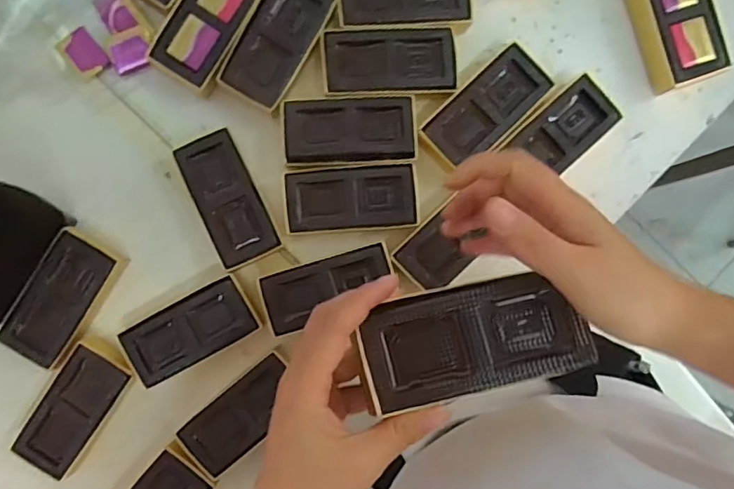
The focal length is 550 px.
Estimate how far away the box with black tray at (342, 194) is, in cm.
48.9
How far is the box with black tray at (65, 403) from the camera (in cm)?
49.0
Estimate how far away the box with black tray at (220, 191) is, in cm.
48.2
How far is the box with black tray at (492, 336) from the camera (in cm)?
27.6
